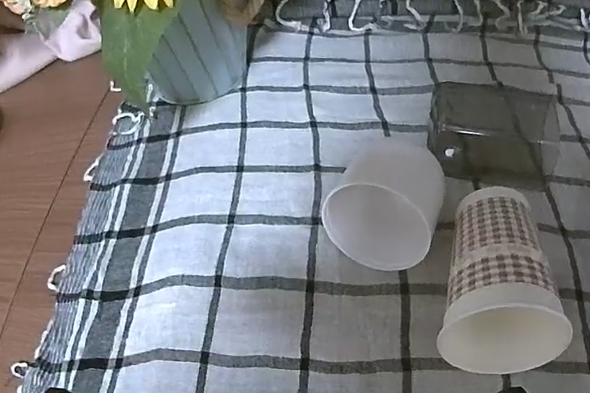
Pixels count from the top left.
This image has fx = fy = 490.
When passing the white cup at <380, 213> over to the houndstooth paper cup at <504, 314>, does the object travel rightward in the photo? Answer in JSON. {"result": "yes"}
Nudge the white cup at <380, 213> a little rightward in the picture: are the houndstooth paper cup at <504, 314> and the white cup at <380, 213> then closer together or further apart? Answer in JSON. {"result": "closer together"}
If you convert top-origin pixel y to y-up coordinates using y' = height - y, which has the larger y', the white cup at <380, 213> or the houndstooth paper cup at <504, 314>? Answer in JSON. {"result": "the white cup"}
